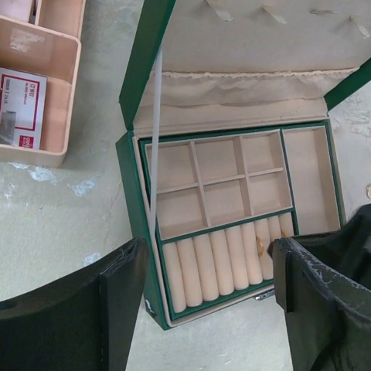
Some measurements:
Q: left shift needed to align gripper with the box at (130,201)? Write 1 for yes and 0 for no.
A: 1
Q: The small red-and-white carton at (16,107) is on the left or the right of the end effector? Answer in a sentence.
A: To center on the small red-and-white carton at (16,107), the arm must translate left.
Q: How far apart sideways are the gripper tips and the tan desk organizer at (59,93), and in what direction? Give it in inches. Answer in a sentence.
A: The arm's lateral step to align the jaws with the tan desk organizer at (59,93) is 5.7 in to the left.
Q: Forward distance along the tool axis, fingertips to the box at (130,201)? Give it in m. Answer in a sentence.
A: The forward offset of the box at (130,201) from the gripper's fingertips along the gripper's pointing direction is 0.115 m.
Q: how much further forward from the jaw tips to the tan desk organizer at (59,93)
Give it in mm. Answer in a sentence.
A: The forward distance from the fingertips along the tool axis to the tan desk organizer at (59,93) is 177 mm.
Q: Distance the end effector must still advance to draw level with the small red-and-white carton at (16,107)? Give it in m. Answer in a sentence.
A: Looking down the gripper's axis, the fingertips are behind the small red-and-white carton at (16,107) by 0.149 m.
